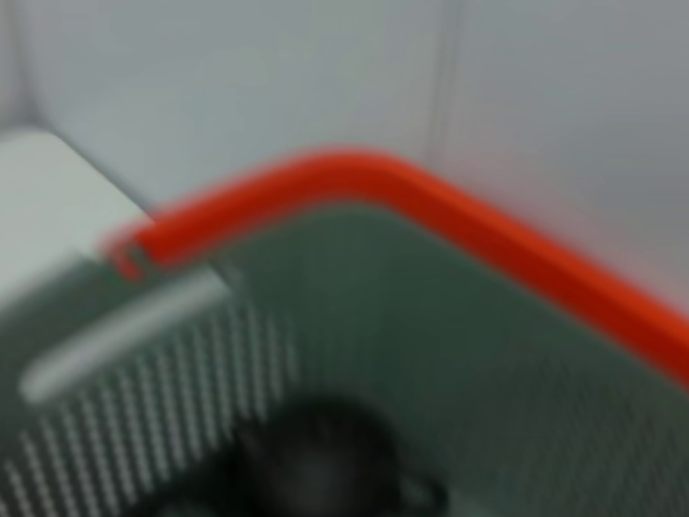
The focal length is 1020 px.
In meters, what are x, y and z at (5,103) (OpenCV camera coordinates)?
(-0.258, -0.118, 0.768)

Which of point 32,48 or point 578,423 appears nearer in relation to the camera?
point 578,423

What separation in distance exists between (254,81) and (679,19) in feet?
0.84

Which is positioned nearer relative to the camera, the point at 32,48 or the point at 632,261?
the point at 632,261

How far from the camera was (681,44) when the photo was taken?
1.142 feet

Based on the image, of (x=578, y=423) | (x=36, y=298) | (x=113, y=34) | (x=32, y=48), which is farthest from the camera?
(x=32, y=48)

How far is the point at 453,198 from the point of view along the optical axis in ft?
1.43

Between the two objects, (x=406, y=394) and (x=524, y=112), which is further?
(x=406, y=394)

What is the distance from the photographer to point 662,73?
1.177ft

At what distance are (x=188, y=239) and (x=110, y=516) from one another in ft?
0.52

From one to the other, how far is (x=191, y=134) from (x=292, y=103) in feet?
0.38

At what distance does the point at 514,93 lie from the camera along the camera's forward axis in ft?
1.35

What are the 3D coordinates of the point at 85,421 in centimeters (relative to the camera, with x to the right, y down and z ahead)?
(-11.5, 7.3, 45.3)

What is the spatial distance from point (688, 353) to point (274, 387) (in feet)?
0.75

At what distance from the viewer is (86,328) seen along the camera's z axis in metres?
0.42

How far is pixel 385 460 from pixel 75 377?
0.17 m

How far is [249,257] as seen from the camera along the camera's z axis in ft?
1.53

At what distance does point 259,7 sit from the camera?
0.51m

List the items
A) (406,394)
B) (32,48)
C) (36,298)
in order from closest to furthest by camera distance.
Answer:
(36,298), (406,394), (32,48)

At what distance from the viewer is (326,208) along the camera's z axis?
471 mm

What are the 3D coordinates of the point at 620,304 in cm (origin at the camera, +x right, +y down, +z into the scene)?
(10.5, 1.8, 39.8)

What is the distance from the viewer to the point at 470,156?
0.45 metres

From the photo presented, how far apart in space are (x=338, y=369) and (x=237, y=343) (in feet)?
0.24
